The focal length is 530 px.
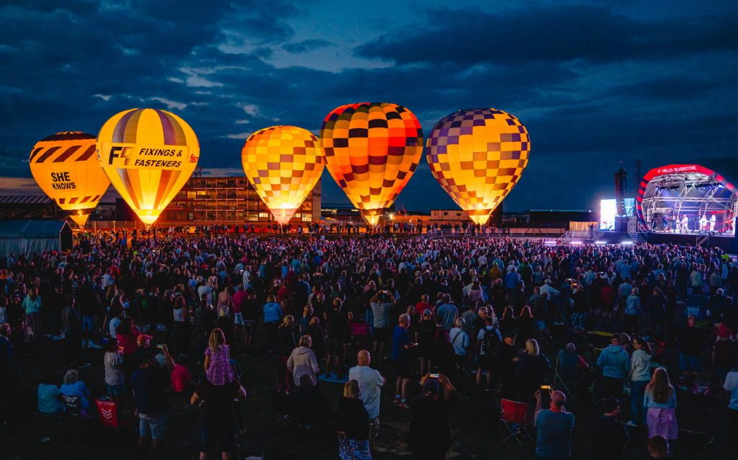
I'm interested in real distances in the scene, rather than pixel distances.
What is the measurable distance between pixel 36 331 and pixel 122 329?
15.9ft

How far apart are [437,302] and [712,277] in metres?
9.57

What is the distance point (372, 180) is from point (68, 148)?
25673mm

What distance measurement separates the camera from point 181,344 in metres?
9.03

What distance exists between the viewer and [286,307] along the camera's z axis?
31.9 feet

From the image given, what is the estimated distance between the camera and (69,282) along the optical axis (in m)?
13.3

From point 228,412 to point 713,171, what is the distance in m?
37.1

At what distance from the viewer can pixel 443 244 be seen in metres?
26.8

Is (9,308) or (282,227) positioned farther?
(282,227)

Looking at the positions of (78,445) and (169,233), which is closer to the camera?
(78,445)

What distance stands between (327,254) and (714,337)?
13.6 m

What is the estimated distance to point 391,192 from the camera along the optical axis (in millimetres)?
36531

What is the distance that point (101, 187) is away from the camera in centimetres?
4506

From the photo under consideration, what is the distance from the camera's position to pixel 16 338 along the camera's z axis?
9766 mm

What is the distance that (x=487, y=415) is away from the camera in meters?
7.11

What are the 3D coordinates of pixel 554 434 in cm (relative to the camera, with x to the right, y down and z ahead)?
(178, 196, 506)

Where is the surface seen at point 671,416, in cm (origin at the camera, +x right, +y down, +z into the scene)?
(340, 210, 594)

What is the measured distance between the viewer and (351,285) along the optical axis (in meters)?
13.2

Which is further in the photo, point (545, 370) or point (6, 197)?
point (6, 197)

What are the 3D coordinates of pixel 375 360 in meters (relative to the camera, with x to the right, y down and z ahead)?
(0.12, 2.53, 10.20)

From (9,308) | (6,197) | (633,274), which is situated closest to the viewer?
(9,308)

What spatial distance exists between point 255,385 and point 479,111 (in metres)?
29.4

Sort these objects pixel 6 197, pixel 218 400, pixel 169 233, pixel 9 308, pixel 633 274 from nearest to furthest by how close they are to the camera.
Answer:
pixel 218 400, pixel 9 308, pixel 633 274, pixel 169 233, pixel 6 197
